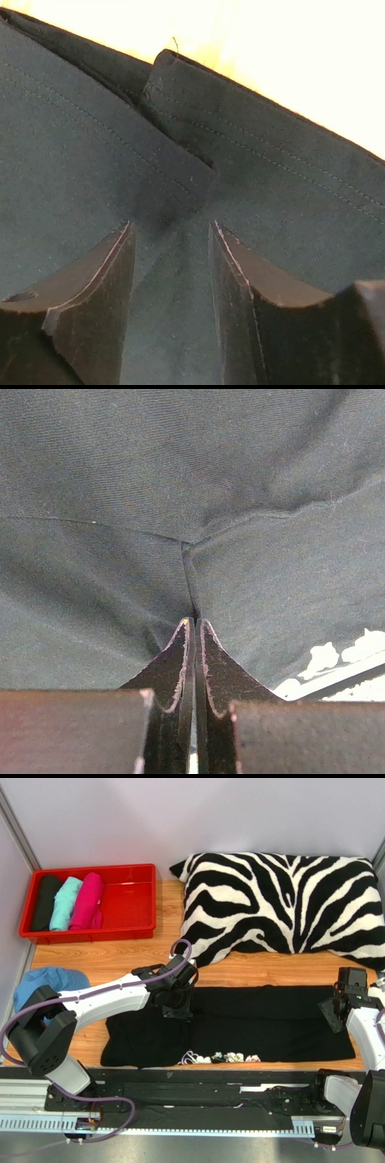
the stitched hems at (285, 172) left/right of gripper:
right
fingertip advance needed to reach the stitched hems at (285, 172):
3 centimetres
